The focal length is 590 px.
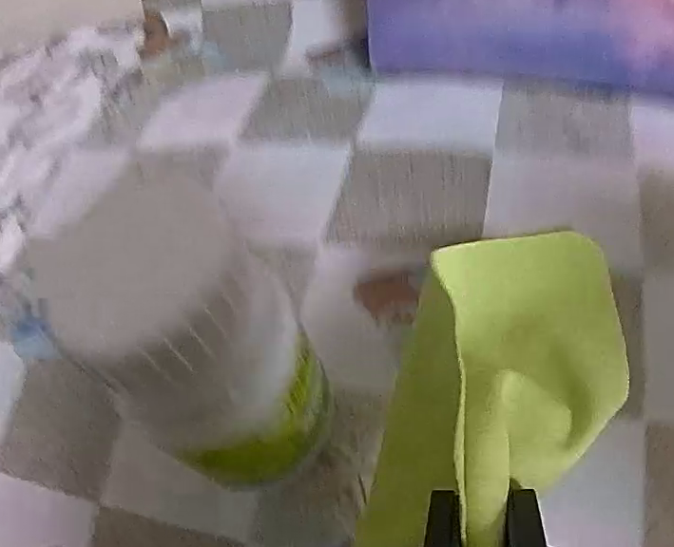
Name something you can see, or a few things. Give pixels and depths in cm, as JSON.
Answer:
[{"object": "green cloth", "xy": [521, 360], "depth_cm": 13.1}, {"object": "white bottle", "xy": [193, 350], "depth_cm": 12.2}]

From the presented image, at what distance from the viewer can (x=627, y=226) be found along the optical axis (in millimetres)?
223

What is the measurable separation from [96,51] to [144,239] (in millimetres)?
361

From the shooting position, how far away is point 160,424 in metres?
0.14

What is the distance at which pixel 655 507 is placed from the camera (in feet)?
0.52

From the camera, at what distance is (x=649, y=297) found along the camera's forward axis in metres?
0.20

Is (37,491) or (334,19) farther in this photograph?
(334,19)

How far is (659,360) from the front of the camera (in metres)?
0.19

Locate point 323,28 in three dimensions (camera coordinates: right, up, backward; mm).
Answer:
(-15, 152, -341)

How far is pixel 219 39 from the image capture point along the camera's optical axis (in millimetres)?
361

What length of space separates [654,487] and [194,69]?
34.3cm

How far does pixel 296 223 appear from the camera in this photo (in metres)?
0.26

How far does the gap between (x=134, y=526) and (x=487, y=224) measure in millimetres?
184

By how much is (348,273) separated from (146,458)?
10.8 centimetres

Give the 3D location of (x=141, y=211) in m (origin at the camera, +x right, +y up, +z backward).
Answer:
(-0.047, 0.016, -0.134)

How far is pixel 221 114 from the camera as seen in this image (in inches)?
12.56

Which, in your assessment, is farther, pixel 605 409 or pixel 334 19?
pixel 334 19

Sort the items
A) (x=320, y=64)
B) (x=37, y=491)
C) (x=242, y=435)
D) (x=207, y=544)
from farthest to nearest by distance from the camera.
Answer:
(x=320, y=64)
(x=37, y=491)
(x=207, y=544)
(x=242, y=435)
